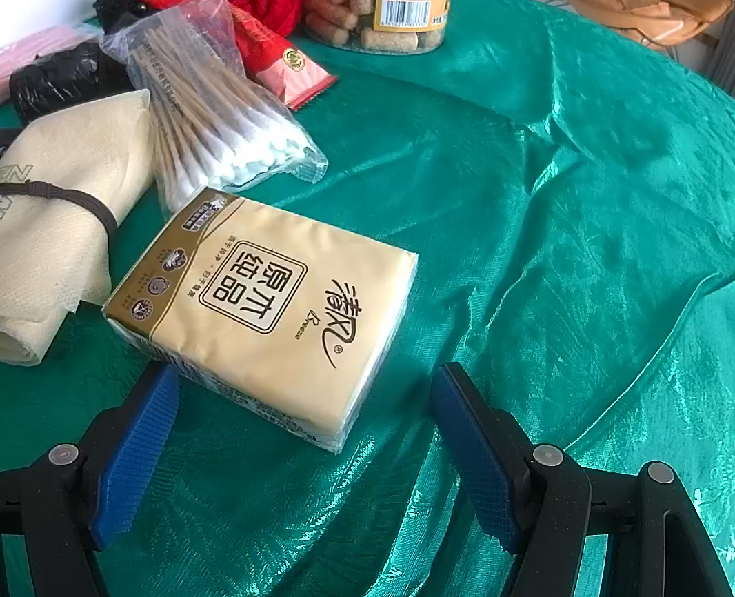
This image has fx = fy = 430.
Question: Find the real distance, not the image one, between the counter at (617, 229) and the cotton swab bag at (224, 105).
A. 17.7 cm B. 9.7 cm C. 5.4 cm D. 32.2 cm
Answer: A.

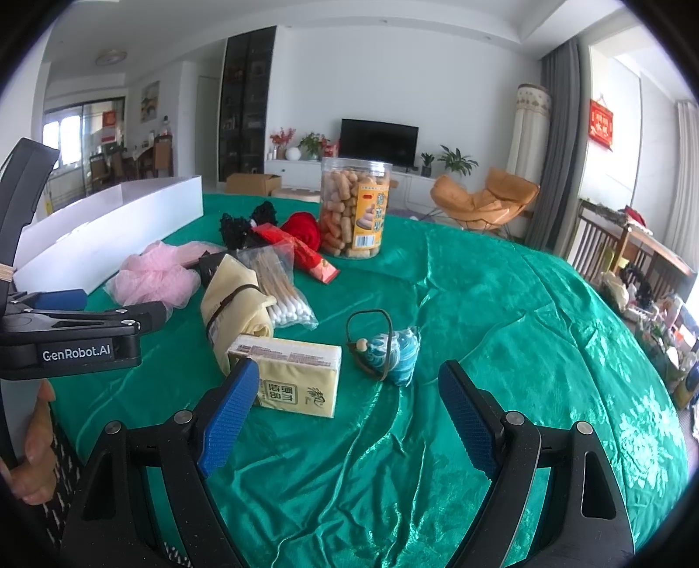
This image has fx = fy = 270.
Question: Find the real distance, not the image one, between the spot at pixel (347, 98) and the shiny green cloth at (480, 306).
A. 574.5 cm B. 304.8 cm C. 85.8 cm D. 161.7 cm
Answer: B.

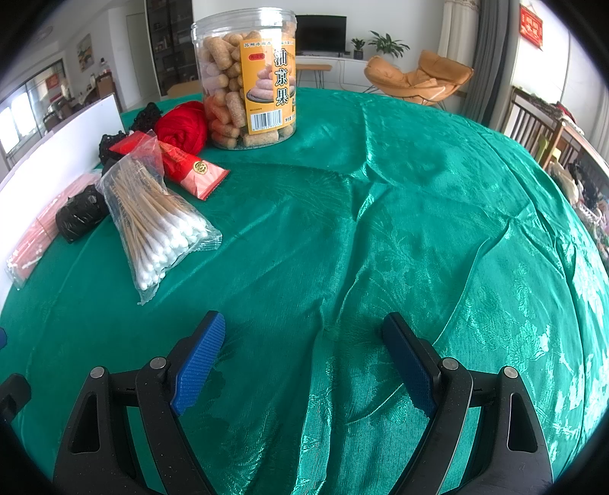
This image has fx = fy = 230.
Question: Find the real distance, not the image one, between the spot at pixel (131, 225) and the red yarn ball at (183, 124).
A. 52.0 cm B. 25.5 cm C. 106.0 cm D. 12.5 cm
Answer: D.

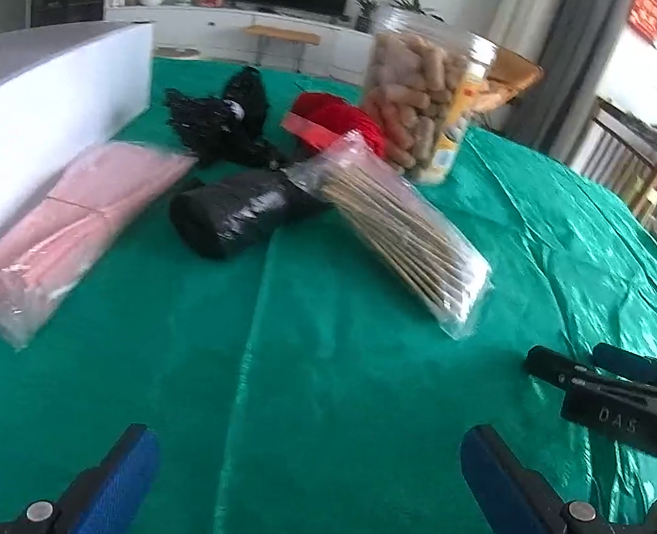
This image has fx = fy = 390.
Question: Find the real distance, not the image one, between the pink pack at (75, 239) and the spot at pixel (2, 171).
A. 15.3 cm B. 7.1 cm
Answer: B.

